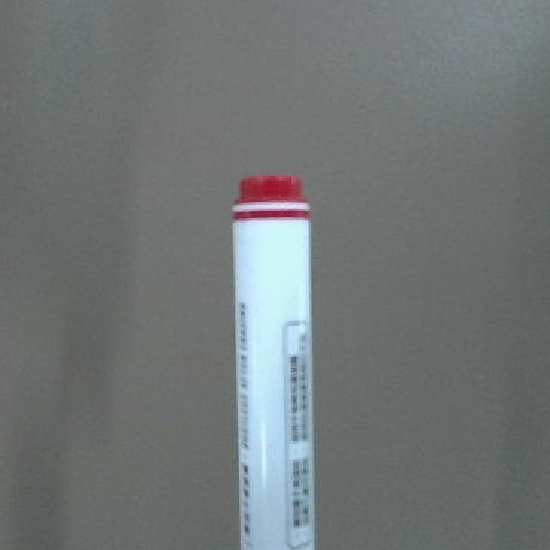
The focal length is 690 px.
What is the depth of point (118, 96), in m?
0.26
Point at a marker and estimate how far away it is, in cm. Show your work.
Pixel: (272, 209)
Edges: (238, 402), (311, 400)
Size in pixels = sqrt((311 - 238)**2 + (402 - 400)**2) = 73 px
True size ~ 1.3 cm
Depth = focal length * true size / size in pixels = 690 * 1.3 / 73 = 12.3 cm
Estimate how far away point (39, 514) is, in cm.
24.9
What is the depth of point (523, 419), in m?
0.26
